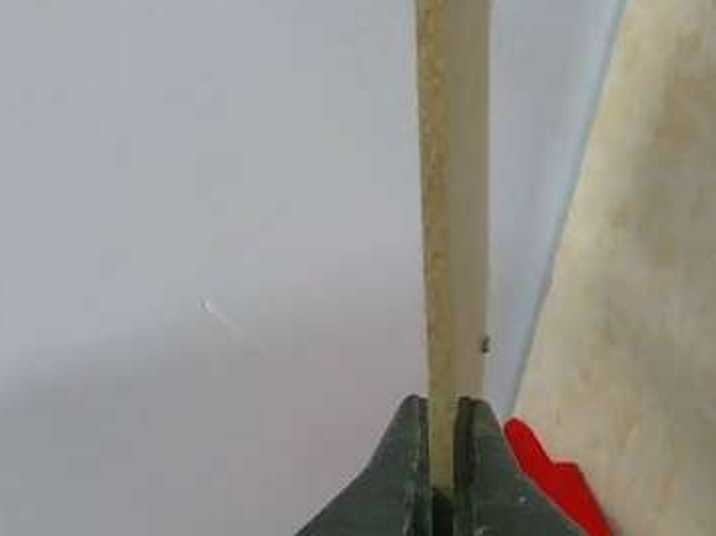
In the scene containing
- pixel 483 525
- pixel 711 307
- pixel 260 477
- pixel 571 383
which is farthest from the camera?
pixel 260 477

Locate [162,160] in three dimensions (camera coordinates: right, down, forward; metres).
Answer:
(-0.129, -0.071, 0.598)

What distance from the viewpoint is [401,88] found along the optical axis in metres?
0.635

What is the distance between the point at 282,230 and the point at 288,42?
13.0cm

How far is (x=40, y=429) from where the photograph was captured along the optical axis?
61.6 centimetres

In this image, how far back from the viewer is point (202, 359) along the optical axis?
64.2 cm

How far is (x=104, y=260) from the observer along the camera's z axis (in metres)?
0.602

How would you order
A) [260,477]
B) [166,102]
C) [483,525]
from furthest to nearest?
[260,477] > [166,102] > [483,525]

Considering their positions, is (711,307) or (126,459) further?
(126,459)

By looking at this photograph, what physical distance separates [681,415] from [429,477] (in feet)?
1.521

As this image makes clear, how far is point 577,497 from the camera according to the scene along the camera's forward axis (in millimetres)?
580

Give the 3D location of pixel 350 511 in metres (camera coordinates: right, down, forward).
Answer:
(-0.001, 0.028, 0.097)

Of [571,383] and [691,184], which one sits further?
[571,383]

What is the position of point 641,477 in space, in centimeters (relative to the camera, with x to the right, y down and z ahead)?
(18.8, 13.9, 54.9)

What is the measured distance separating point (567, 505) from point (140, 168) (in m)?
0.368

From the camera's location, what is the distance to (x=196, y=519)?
0.672 m

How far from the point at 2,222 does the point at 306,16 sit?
0.785 feet

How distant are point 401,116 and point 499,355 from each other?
0.215 meters

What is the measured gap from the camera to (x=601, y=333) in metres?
0.610

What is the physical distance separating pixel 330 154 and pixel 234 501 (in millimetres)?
278

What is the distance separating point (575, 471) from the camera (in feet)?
1.978

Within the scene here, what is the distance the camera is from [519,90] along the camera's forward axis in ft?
2.173

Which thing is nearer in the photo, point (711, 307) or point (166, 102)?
point (711, 307)
